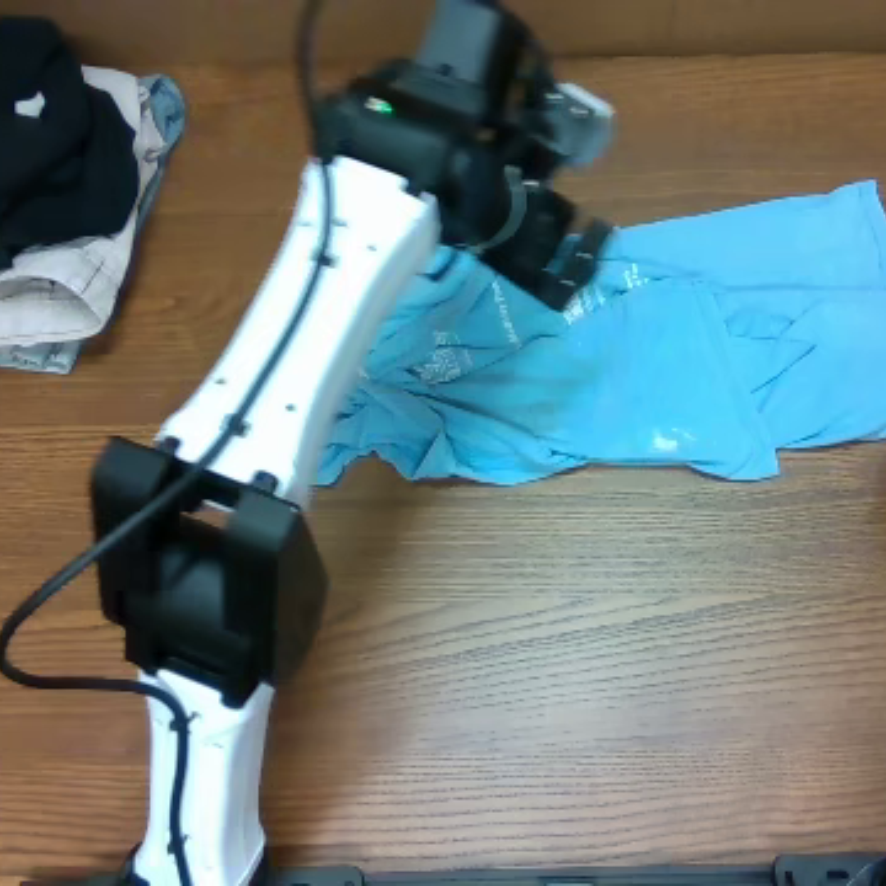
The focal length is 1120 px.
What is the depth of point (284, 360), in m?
0.51
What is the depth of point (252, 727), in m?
0.61
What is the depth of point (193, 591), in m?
0.52
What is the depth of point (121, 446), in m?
0.49
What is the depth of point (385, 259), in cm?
55.0
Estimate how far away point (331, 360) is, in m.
0.53
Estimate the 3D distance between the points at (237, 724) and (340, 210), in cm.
26.4
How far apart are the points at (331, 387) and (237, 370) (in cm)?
5.0
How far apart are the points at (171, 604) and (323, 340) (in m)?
0.14
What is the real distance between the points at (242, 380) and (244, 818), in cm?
29.5
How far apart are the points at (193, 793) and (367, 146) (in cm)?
35.1
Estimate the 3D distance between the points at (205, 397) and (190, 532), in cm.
7.7
